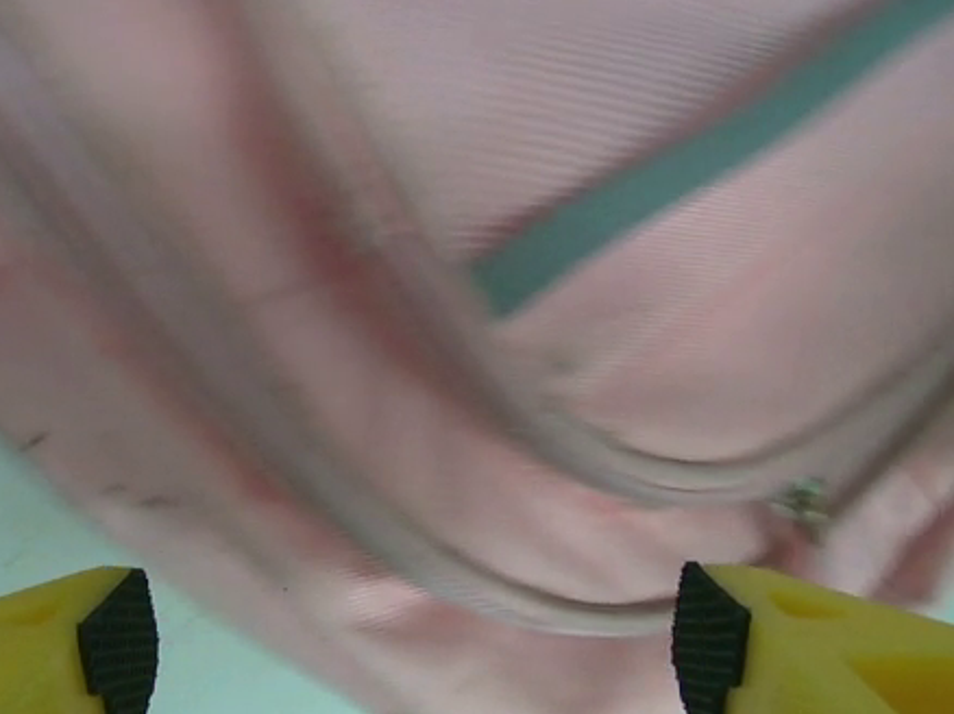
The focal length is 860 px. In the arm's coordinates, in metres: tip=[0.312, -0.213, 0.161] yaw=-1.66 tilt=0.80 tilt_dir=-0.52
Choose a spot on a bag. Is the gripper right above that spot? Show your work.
Bag: pixel (471, 199)
Where the gripper would land: (283, 579)
Gap right in the image ≈ 0.016 m
Gap up in the image ≈ 0.056 m
Image right, in the arm's axes = (cos(yaw), sin(yaw)) = (cos(-1.66), sin(-1.66)) = (-0.089, -0.996)
Image up, in the arm's axes = (-sin(yaw), cos(yaw)) = (0.996, -0.089)
Move = gap right · image right + gap up · image up = 0.016 · (-0.089, -0.996) + 0.056 · (0.996, -0.089) = (0.054, -0.021) m
New position = tip + move = (0.312, -0.213) + (0.054, -0.021) = (0.366, -0.234) m
Distance to move = √(0.054² + (-0.021)²) = 0.058 m
Lined up (within 0.02 m)? 0.058 ≥ 0.02, so no
